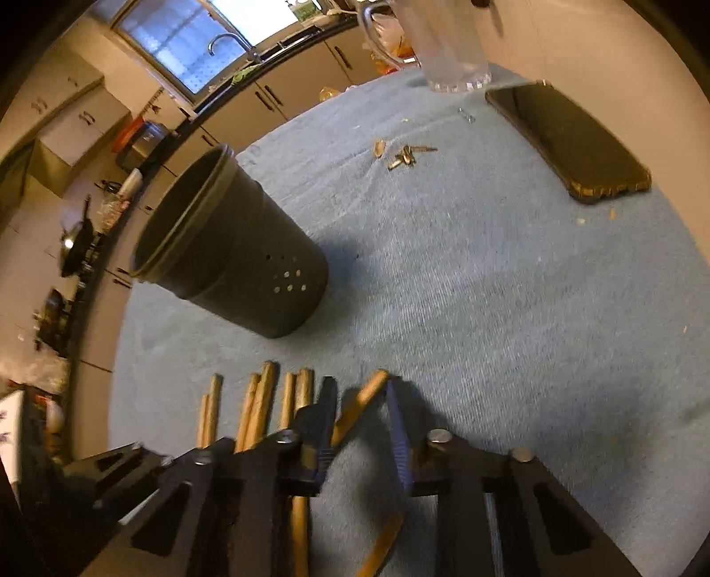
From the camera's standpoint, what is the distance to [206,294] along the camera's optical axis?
11.1 cm

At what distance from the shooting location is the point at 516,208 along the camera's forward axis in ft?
0.423

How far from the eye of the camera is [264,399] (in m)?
0.150

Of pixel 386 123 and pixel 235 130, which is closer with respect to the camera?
pixel 386 123

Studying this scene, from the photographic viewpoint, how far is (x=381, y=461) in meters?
0.113

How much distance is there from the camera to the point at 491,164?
5.80 inches

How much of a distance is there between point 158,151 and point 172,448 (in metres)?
1.648

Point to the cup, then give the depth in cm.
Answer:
(231,257), 10.8 cm

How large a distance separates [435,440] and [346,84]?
137.4 centimetres

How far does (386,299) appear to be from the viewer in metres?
0.144

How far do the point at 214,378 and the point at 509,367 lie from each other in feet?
0.619

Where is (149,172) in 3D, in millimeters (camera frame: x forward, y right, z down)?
(988, -1126, -757)

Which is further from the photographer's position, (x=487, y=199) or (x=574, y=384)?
(x=487, y=199)

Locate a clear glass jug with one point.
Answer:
[443, 40]

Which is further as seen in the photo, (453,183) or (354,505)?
(453,183)

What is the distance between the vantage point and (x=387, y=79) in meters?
0.267

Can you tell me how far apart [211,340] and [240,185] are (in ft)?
0.465

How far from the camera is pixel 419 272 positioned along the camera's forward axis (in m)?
0.142

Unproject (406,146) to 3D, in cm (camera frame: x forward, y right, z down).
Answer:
(18.7, 3.7, -13.4)
